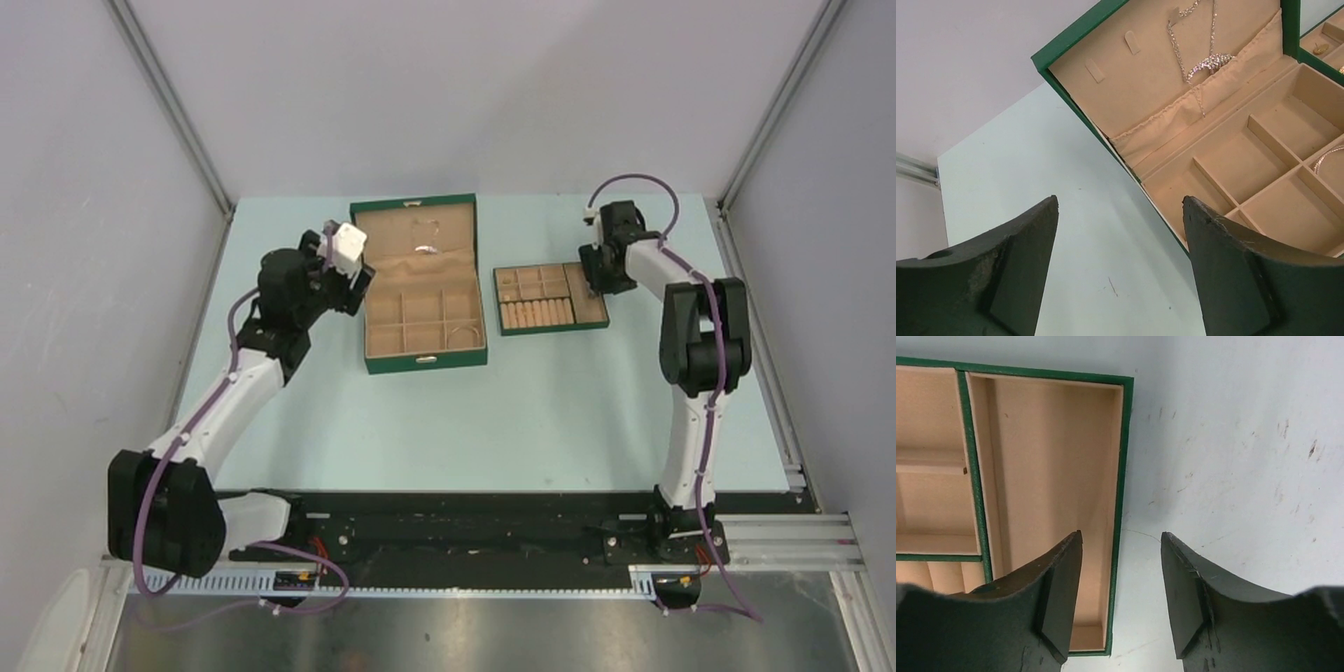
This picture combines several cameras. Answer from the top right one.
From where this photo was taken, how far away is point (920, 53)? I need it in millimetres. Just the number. 397
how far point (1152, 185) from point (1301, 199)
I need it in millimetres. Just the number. 166
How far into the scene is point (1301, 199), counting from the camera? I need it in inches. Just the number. 11.6
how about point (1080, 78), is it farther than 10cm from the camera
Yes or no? yes
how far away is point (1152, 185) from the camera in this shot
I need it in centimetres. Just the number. 33.9
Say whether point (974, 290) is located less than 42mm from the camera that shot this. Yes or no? no
